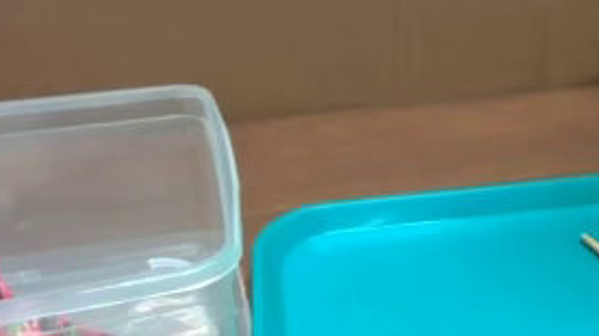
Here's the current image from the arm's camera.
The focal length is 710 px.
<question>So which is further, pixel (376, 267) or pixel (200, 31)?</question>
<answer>Comparing pixel (200, 31) and pixel (376, 267), the more distant object is pixel (200, 31).</answer>
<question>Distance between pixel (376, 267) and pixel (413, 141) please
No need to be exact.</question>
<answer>Measured in 3D, the distance from pixel (376, 267) to pixel (413, 141) is 17 centimetres.</answer>
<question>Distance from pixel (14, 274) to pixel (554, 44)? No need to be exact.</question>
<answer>Straight-line distance, pixel (554, 44) to pixel (14, 274): 47 centimetres.</answer>
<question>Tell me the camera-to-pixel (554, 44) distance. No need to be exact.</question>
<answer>The z-distance from the camera to pixel (554, 44) is 62 centimetres.</answer>
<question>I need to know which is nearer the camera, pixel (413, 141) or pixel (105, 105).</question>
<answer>For pixel (413, 141) versus pixel (105, 105), closer to the camera is pixel (105, 105).</answer>
